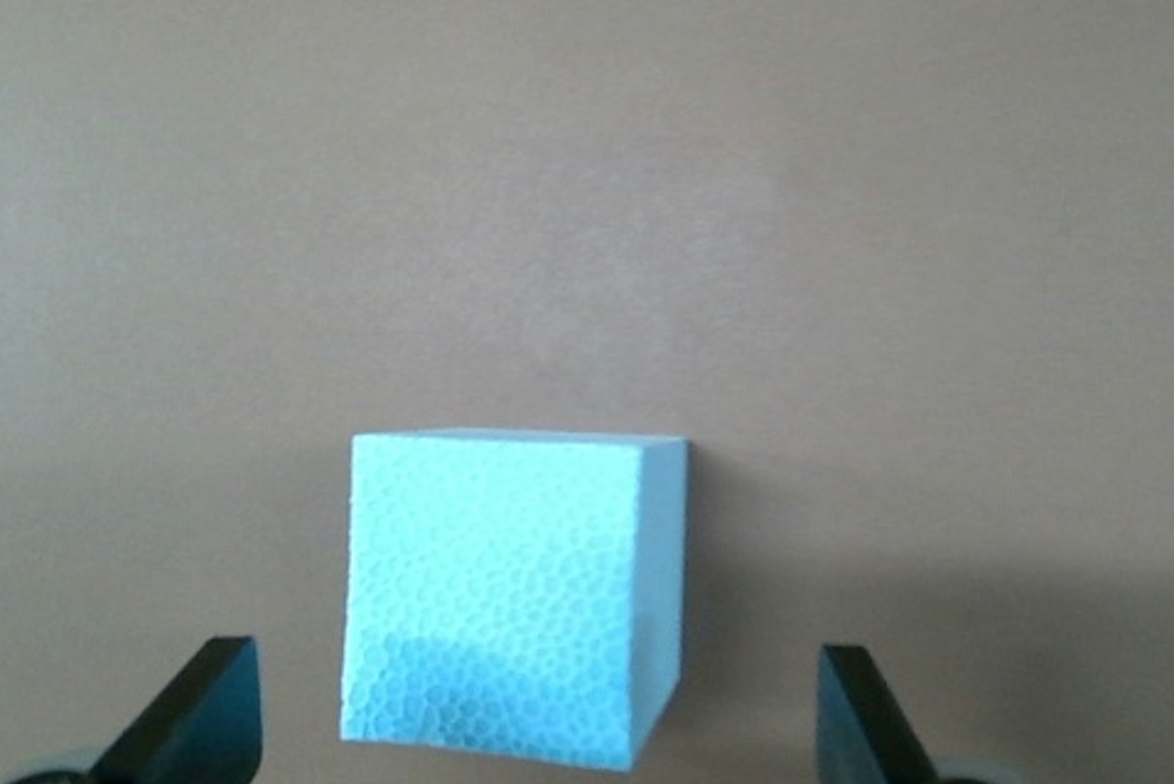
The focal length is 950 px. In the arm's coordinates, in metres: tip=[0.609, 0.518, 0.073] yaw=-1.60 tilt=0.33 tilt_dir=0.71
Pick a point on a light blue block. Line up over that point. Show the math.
Light blue block: pixel (514, 554)
Where the gripper would land: (569, 647)
Gap right in the picture ≈ -0.010 m
Gap up in the picture ≈ 0.017 m
Picture right, in the arm's axes = (cos(yaw), sin(yaw)) = (cos(-1.60), sin(-1.60)) = (-0.029, -1.000)
Picture up, in the arm's axes = (-sin(yaw), cos(yaw)) = (1.000, -0.029)
Move = gap right * picture right + gap up * picture up = -0.010 * (-0.029, -1.000) + 0.017 * (1.000, -0.029) = (0.017, 0.010) m
New position = tip + move = (0.609, 0.518) + (0.017, 0.010) = (0.626, 0.528) m
Distance to move = sqrt(0.017^2 + 0.010^2) = 0.01972 m
Lined up to begin with (within 0.02 m)? 0.01972 < 0.02, so yes
